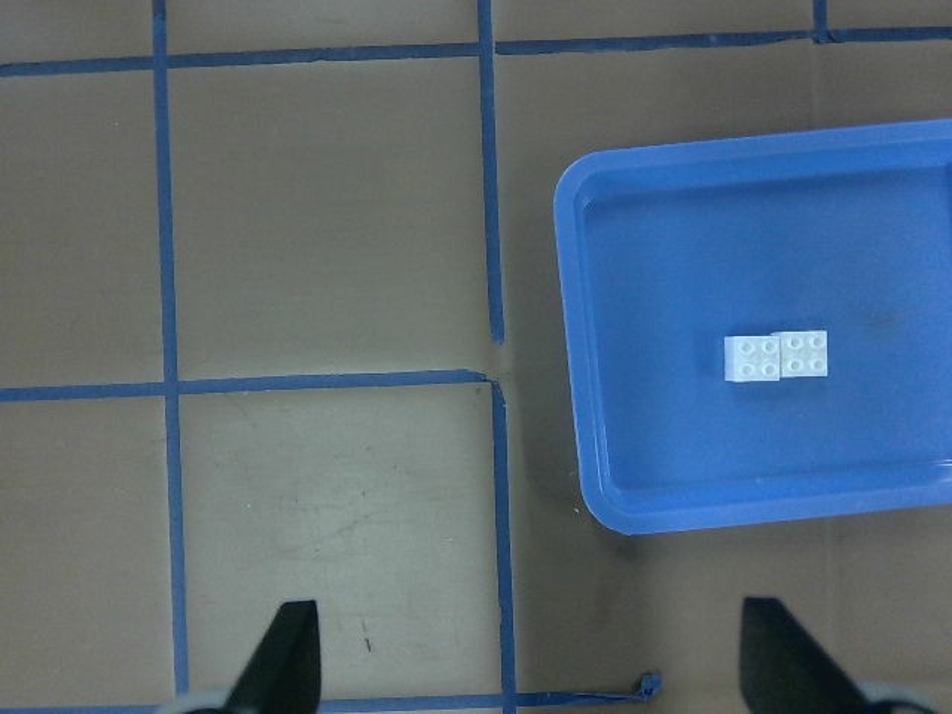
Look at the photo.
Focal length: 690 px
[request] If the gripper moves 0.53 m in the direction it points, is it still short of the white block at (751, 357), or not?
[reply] no
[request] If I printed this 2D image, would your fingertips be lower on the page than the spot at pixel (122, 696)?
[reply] No.
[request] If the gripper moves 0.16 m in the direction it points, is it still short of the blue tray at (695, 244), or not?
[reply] yes
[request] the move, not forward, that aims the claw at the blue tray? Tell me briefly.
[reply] 0.143 m right and 0.102 m up in the gripper frame.
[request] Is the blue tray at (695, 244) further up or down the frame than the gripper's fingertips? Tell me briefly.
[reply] In the frame, the blue tray at (695, 244) appears further up.
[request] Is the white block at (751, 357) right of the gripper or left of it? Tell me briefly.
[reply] Right, no doubt.
